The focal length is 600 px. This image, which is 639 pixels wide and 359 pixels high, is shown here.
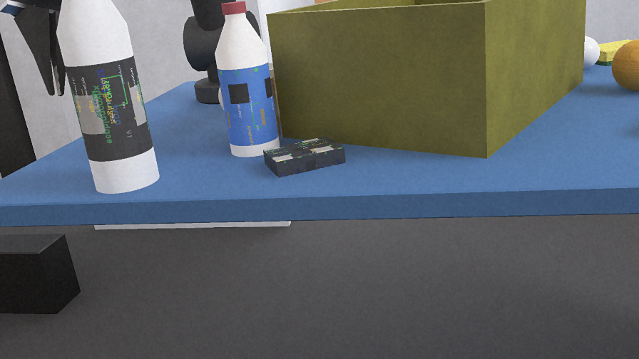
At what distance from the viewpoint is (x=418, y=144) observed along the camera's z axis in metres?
0.723

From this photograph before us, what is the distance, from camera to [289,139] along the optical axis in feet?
2.760

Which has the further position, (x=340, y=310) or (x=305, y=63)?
(x=340, y=310)

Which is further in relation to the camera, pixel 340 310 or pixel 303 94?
pixel 340 310

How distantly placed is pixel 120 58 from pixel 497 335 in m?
1.188

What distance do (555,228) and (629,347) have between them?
0.650 metres

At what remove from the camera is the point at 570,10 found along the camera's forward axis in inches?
34.05

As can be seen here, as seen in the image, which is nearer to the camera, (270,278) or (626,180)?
(626,180)

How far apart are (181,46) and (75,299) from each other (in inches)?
35.79

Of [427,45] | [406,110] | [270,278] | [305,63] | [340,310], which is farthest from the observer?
[270,278]

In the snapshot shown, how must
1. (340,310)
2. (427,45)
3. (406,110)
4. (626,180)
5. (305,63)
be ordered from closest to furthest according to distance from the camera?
(626,180) < (427,45) < (406,110) < (305,63) < (340,310)

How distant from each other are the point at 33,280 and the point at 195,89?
102.6cm

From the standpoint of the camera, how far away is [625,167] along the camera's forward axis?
0.607 metres

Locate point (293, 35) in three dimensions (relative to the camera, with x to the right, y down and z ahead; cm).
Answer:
(-3.4, -18.7, 78.0)

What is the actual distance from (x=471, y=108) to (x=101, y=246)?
1927 mm

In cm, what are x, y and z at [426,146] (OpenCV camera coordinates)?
(12.7, -4.0, 71.8)

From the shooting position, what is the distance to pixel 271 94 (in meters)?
0.781

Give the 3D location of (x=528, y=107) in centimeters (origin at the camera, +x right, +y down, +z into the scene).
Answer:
(26.6, -9.2, 76.8)

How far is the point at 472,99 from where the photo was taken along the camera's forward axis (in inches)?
26.09

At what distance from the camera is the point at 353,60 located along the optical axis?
73.8 centimetres

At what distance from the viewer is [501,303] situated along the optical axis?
1.633 m

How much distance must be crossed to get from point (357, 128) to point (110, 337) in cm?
122.2

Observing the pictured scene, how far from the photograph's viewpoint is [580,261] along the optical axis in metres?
1.793
